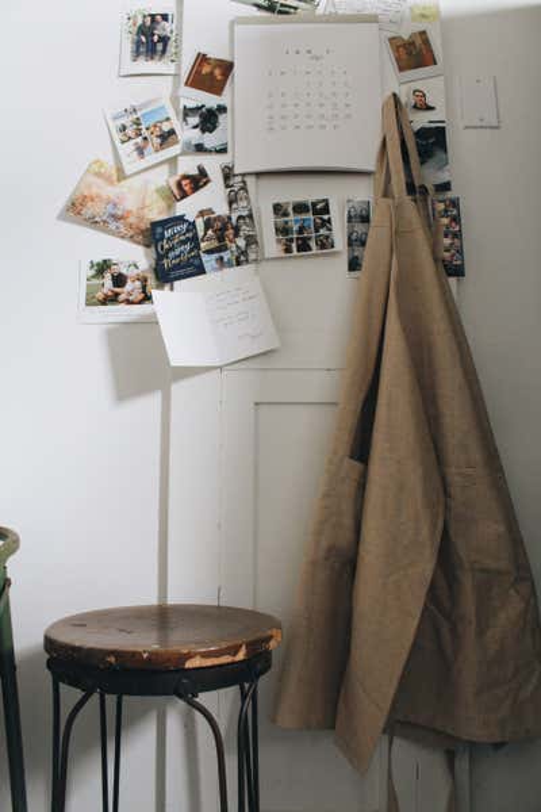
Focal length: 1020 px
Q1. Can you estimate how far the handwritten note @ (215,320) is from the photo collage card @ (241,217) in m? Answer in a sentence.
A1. Measured point to point, the photo collage card @ (241,217) and the handwritten note @ (215,320) are 0.16 meters apart.

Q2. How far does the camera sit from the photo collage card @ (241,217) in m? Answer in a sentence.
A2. The photo places the photo collage card @ (241,217) at a depth of 1.53 meters.

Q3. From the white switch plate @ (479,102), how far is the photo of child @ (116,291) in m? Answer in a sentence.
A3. The distance from the white switch plate @ (479,102) to the photo of child @ (116,291) is 0.62 meters.

